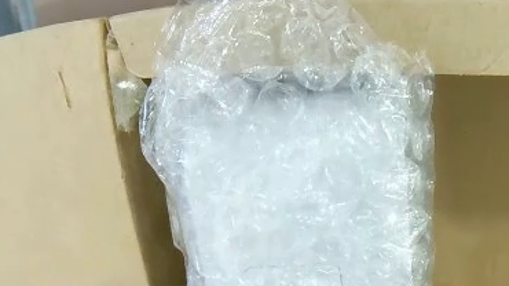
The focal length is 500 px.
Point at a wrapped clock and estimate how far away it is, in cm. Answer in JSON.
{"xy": [296, 235], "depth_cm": 9.1}
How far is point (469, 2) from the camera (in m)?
0.09
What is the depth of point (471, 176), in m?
0.19
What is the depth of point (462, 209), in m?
0.20
